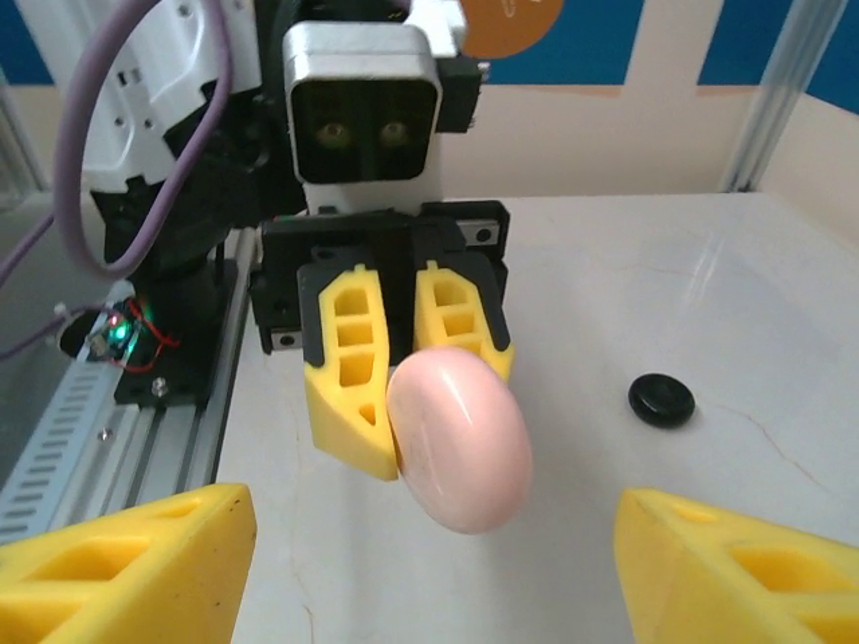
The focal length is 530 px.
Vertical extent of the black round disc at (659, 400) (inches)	0.8
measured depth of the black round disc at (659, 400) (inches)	15.9
